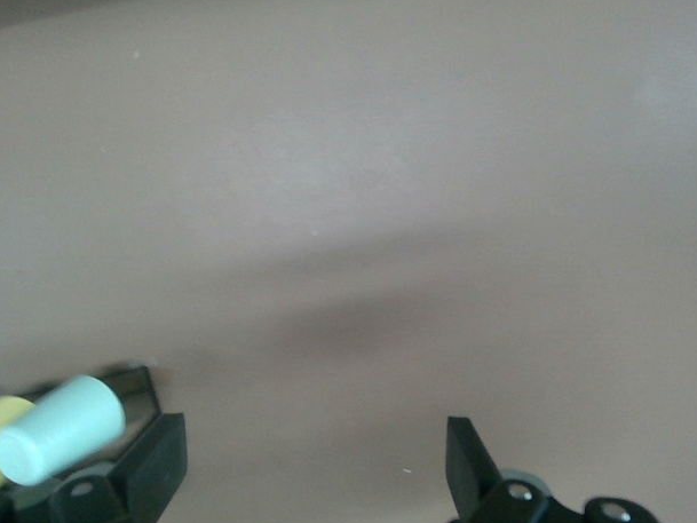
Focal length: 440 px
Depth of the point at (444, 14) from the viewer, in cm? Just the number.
49.5

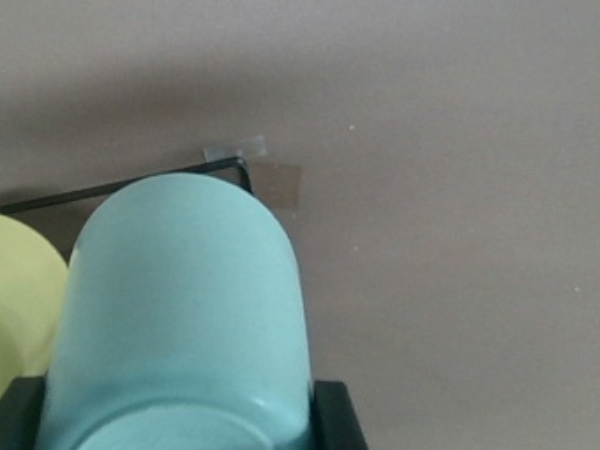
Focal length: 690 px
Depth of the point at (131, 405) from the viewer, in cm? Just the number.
13.1

